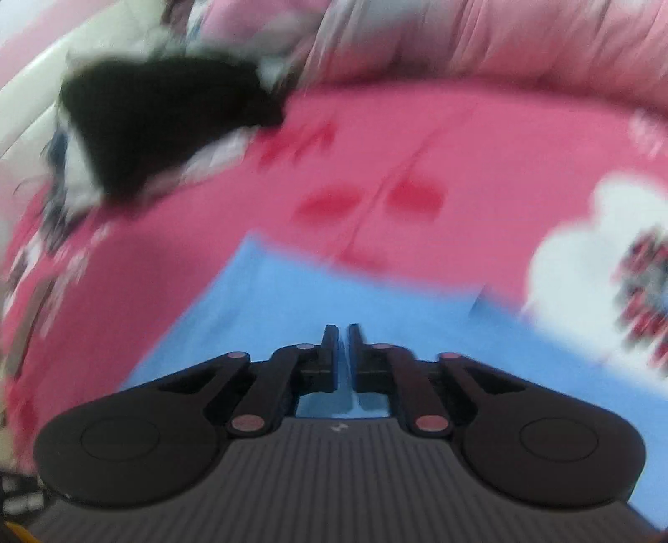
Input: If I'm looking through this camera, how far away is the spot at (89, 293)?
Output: 0.295 m
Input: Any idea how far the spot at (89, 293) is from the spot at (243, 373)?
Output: 0.354 m
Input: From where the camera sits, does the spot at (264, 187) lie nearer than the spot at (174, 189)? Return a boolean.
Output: true
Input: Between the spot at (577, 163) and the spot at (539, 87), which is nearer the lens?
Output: the spot at (577, 163)
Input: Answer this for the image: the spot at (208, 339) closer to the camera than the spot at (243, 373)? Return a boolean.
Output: false
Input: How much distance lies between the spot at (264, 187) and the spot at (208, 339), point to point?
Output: 0.162 m
